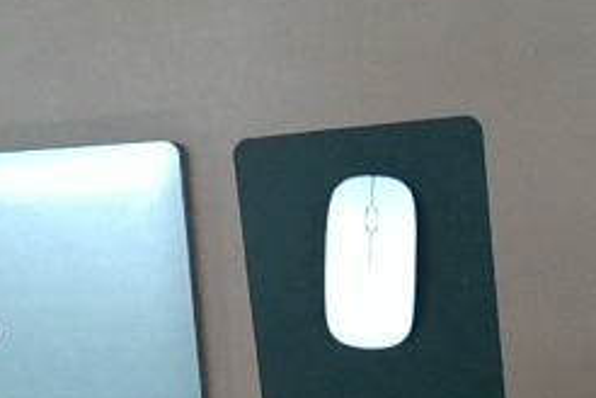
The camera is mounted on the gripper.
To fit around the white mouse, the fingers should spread six centimetres.
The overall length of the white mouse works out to eleven centimetres.
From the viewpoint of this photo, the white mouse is sixty-one centimetres away.
